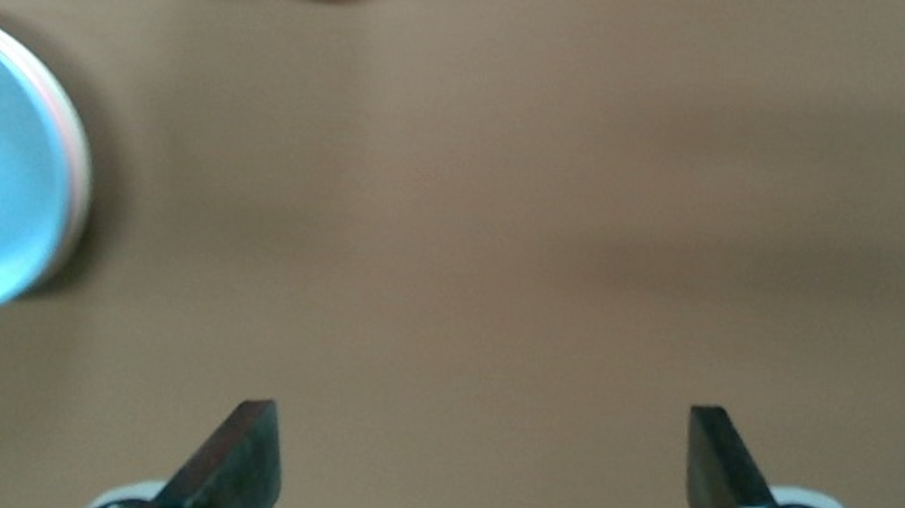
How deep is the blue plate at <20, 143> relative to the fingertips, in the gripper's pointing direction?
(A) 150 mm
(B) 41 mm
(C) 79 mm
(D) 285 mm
D
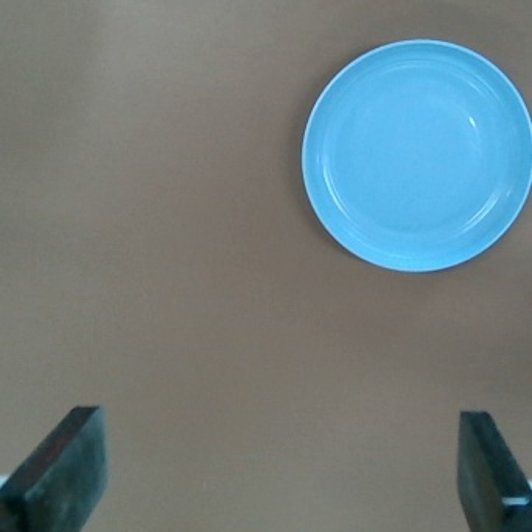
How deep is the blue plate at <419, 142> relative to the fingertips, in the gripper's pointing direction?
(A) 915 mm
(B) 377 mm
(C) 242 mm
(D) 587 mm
B
